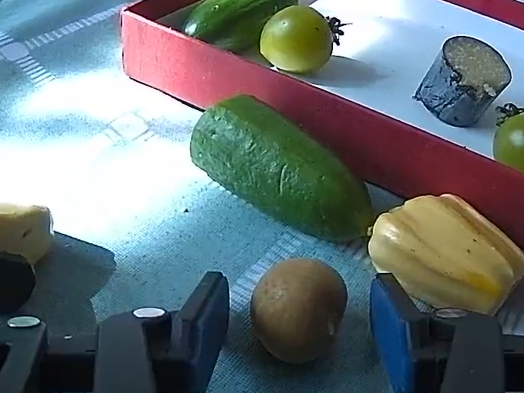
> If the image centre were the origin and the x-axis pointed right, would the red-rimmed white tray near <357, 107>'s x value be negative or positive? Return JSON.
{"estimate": "positive"}
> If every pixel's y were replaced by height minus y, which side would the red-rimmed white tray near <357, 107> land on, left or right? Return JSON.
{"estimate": "right"}
